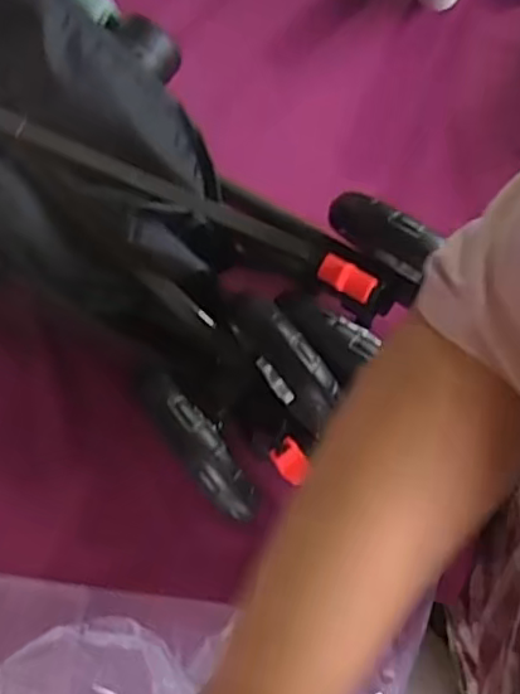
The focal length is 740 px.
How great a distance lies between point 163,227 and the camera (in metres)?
0.538

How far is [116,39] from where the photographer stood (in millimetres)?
532

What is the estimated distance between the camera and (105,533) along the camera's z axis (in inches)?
23.15

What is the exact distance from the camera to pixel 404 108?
2.464ft

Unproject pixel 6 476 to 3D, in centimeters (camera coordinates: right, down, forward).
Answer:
(-20.1, 10.3, 60.6)

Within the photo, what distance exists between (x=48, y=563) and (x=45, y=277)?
0.215 metres

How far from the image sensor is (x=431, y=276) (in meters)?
0.320

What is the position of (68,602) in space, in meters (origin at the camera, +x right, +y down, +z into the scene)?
(-0.141, 0.189, 0.563)

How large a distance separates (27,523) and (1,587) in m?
0.050

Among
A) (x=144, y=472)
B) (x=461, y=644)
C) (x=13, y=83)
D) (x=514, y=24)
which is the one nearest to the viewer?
(x=13, y=83)

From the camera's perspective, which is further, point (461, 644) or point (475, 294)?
point (461, 644)

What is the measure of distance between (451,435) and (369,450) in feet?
0.112

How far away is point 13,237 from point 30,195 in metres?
0.045

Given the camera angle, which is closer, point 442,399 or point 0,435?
point 442,399

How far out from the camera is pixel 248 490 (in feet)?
1.653

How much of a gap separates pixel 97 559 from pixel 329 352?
0.805 ft

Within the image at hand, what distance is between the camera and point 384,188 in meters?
0.798

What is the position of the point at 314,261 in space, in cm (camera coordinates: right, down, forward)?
(4.2, -6.7, 56.9)

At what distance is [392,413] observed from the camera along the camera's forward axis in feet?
0.994

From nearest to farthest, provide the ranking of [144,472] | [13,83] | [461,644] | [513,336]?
[513,336] < [13,83] < [144,472] < [461,644]

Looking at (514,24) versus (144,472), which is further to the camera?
(514,24)

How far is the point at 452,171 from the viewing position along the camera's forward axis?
763 mm

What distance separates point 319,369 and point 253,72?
398 millimetres
